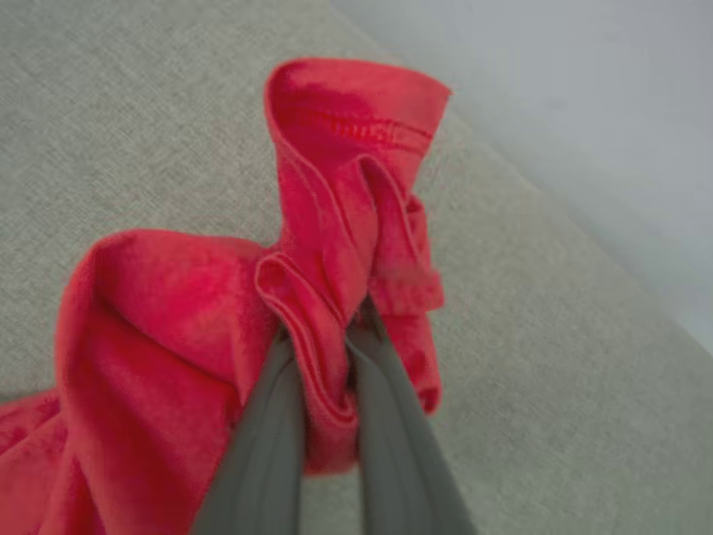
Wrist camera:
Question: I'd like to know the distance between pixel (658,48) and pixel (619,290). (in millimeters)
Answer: That's roughly 176 millimeters.

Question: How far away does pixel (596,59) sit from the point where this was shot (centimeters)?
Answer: Looks like 27.9 centimeters.

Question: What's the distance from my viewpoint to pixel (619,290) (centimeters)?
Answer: 21.5 centimeters, roughly.

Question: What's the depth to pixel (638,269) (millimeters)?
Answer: 432 millimeters from the camera.

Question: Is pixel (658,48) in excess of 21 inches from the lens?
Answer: no

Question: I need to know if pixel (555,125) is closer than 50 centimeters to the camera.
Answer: yes

